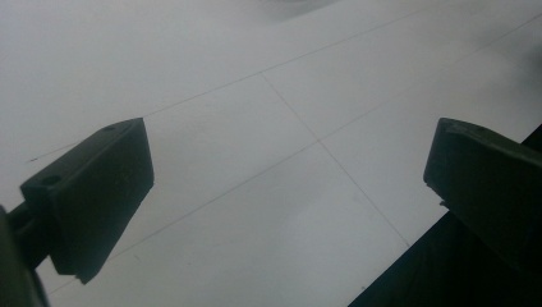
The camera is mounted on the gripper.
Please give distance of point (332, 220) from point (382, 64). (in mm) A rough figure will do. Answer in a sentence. Measured point to point, point (332, 220) and point (382, 64) are 198mm apart.
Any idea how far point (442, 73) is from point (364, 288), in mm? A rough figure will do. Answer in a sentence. Measured in 3D, the distance from point (442, 73) to point (364, 288) is 263mm.
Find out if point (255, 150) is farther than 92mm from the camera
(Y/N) Y.
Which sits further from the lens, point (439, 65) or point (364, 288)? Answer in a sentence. Of point (364, 288) and point (439, 65), the more remote from the camera is point (439, 65).
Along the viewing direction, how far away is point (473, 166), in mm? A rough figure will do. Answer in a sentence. The depth of point (473, 166) is 73mm.
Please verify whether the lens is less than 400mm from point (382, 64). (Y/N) Y.
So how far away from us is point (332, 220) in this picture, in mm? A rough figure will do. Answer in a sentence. Along the camera's viewing axis, point (332, 220) is 207mm out.
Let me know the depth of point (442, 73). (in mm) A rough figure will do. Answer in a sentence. Looking through the camera, point (442, 73) is about 318mm away.
